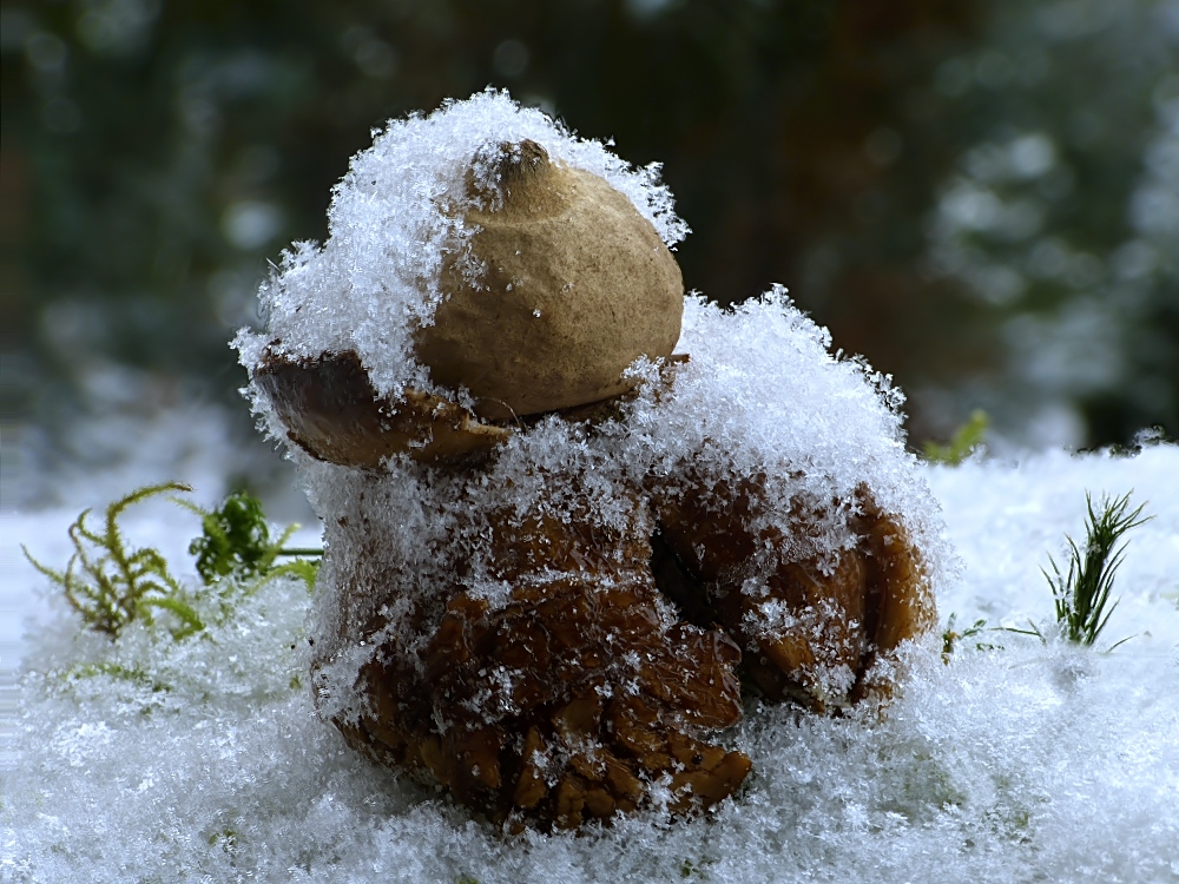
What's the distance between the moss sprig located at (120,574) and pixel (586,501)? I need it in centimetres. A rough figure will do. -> 8
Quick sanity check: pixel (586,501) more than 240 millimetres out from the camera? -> nope
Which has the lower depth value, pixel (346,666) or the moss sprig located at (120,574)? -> pixel (346,666)
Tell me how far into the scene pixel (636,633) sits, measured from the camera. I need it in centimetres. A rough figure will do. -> 13
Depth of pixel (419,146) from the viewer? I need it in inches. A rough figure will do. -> 5
